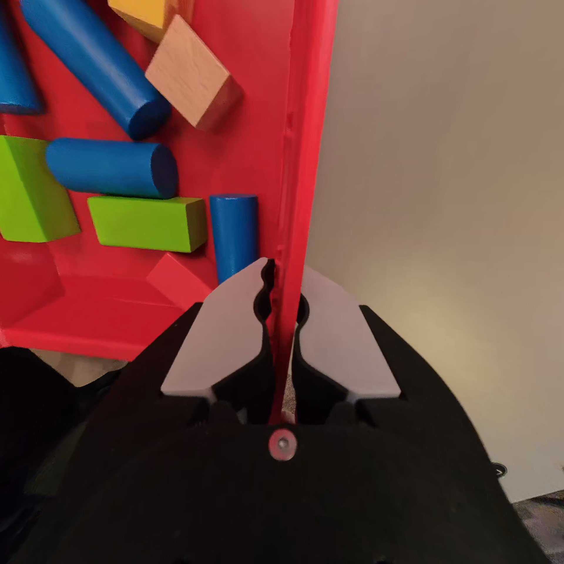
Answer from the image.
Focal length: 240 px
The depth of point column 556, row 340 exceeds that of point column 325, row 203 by 0.03 m.
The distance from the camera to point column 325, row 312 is 0.09 m.
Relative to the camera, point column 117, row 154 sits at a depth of 0.14 m.
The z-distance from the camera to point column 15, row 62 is 0.13 m.
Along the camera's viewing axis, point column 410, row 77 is 0.13 m out.
